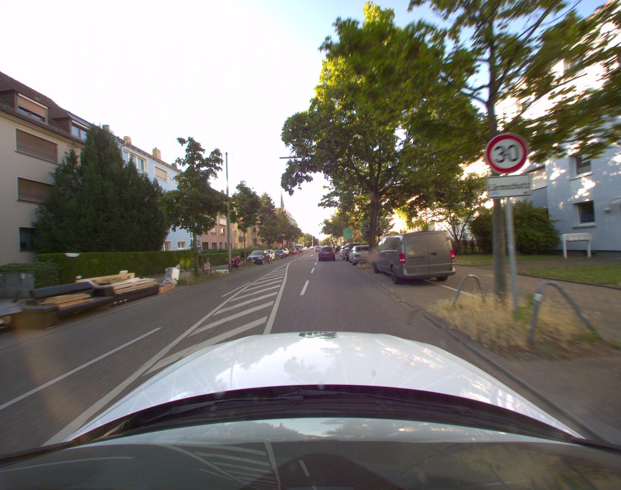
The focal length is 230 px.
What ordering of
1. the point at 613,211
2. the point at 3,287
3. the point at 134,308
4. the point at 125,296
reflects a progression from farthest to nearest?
the point at 613,211
the point at 3,287
the point at 125,296
the point at 134,308

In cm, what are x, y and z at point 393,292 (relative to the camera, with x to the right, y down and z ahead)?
(238, 147, 707)

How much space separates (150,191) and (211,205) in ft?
23.4

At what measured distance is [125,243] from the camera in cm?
1501

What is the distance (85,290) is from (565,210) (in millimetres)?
23051

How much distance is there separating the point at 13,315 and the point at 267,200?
56.1m

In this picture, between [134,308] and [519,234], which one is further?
[519,234]

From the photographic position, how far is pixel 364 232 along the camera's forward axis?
108 ft

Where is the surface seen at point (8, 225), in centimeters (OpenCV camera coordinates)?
(-1798, -106, 1364)

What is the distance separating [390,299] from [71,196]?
20741 millimetres

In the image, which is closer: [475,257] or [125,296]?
[125,296]

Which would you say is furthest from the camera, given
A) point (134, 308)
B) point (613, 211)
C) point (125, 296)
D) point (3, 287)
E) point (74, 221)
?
point (74, 221)

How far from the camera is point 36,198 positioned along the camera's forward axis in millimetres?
15169

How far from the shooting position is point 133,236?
613 inches

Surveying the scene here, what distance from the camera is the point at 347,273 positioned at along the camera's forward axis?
12.4m

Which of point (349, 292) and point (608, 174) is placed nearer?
point (349, 292)

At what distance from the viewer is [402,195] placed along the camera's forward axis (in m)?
13.9

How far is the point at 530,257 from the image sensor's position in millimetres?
12734

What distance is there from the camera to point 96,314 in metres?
6.76

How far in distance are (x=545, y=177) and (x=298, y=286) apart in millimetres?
18001

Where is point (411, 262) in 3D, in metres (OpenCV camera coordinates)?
(3.24, 0.62, 7.78)

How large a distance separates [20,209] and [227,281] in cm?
1421

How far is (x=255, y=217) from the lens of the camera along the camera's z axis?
23325 millimetres
